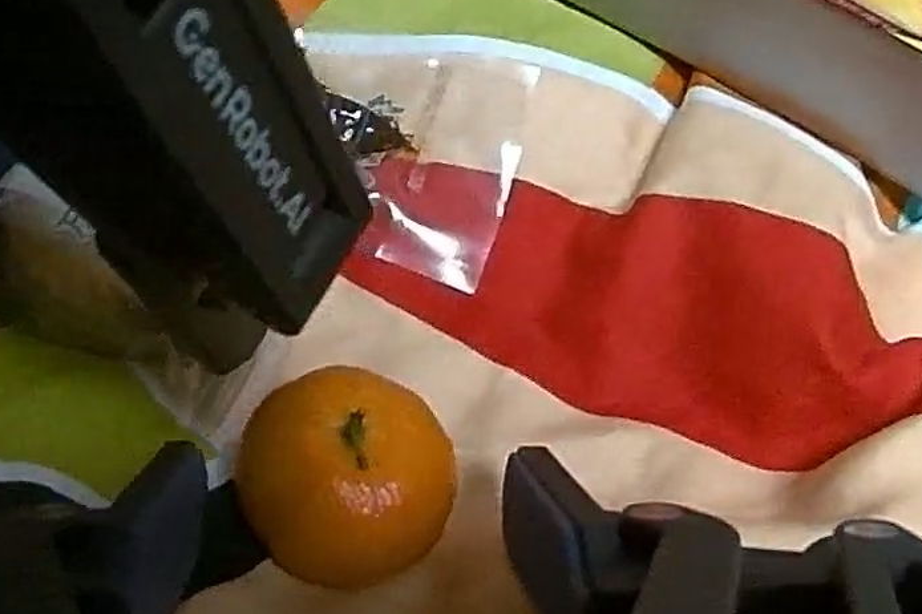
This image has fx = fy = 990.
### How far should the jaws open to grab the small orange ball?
3.4 cm

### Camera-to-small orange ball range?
14.8 cm

